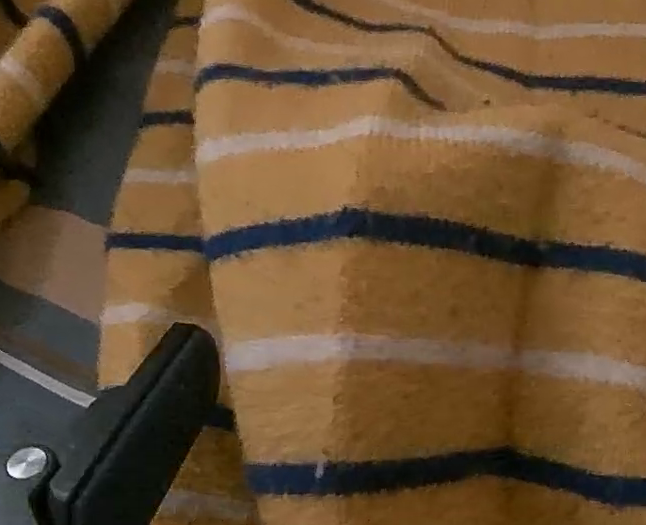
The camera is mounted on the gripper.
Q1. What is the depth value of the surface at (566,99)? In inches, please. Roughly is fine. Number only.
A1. 6

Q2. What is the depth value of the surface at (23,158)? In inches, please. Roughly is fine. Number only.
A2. 7

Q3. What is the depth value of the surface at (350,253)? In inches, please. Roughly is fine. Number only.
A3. 4

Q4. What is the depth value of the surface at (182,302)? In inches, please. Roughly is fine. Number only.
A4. 6

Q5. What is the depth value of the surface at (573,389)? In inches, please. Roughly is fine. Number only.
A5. 4

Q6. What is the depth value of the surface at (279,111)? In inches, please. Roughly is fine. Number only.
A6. 5

